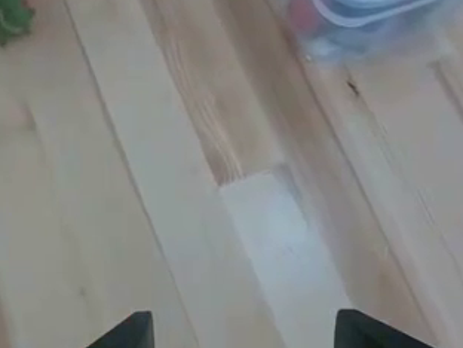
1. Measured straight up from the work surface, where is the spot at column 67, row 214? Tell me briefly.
It's 0.0 cm up.
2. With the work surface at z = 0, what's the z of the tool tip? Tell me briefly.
I'd estimate 15.8 cm.
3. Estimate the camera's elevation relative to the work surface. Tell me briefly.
The camera is at 26.8 cm.
